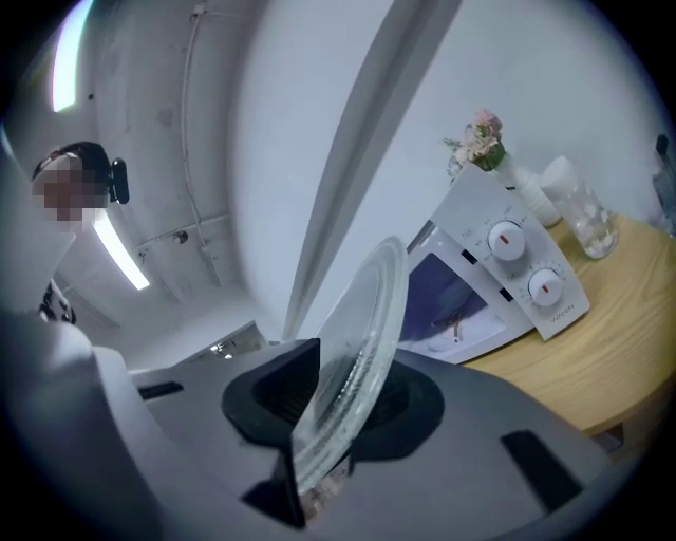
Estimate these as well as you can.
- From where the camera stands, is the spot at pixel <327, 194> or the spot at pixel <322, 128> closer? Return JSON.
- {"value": "spot at pixel <322, 128>"}
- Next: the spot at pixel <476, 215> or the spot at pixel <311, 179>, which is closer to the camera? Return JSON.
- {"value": "spot at pixel <476, 215>"}
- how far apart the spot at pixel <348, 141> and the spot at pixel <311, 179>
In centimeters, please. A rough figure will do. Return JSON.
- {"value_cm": 25}
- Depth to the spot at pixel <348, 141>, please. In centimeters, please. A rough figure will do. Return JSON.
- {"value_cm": 59}
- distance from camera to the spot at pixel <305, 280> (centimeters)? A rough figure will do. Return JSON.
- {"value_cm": 140}
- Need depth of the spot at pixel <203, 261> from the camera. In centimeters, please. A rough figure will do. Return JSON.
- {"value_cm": 224}
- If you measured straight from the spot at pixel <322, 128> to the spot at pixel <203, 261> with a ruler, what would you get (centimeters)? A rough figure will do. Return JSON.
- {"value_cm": 284}
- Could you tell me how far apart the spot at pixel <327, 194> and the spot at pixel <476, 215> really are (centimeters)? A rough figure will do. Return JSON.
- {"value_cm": 76}
